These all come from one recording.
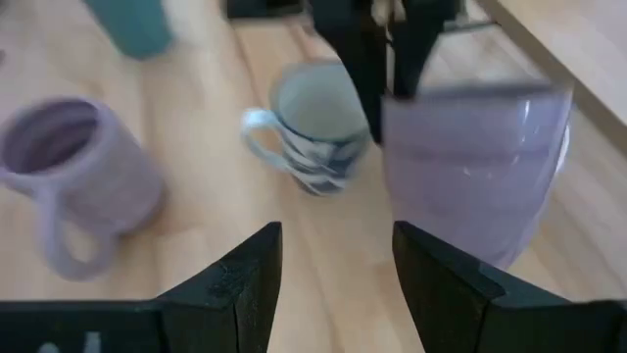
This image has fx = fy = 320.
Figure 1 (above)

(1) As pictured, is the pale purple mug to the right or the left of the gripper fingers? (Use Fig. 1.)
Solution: Left
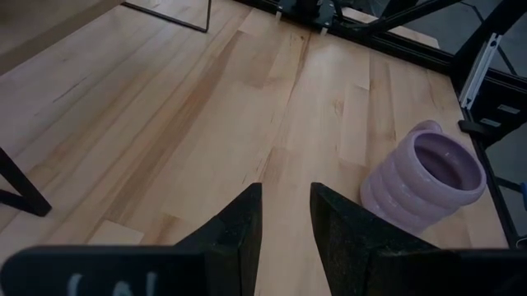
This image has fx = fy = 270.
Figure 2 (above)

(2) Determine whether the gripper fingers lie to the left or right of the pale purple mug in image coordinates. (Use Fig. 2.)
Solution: Left
